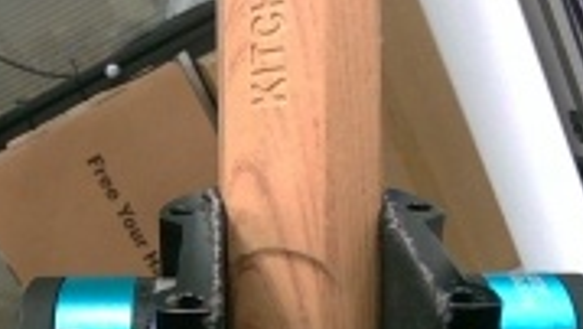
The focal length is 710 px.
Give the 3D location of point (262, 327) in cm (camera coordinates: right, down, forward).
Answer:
(-0.4, 2.3, 9.8)

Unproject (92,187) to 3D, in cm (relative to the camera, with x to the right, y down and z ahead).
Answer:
(-50.2, 5.8, 174.4)

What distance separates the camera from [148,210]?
178.7 centimetres

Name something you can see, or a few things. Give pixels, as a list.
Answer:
- wooden handle (298,79)

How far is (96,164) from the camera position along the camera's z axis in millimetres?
1741

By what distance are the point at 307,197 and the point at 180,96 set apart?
1.718 m

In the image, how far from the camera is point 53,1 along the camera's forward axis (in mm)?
2389

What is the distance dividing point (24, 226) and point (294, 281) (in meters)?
1.754

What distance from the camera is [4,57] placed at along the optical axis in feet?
7.789

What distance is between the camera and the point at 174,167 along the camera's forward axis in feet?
5.887

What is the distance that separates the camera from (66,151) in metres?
1.719

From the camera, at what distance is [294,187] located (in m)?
0.097

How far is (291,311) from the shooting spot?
97 mm
